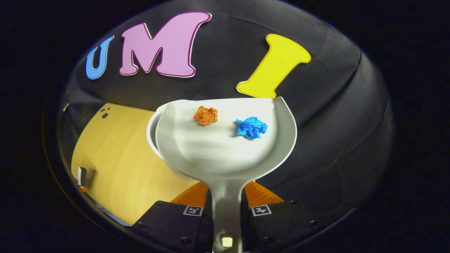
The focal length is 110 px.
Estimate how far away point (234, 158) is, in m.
0.15
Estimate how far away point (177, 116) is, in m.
0.18
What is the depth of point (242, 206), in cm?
7.2
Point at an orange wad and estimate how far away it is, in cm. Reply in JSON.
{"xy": [205, 115], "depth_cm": 17.0}
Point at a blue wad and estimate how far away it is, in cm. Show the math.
Pixel: (251, 127)
Edge pixels: (236, 127), (266, 129)
Span in pixels = √((266 - 236)² + (129 - 127)²) = 30 px
Actual span ≈ 4.4 cm
Distance from the camera = focal length · actual span / span in pixels = 110 · 4.4 / 30 = 16.1 cm
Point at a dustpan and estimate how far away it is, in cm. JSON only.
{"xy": [225, 151], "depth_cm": 15.2}
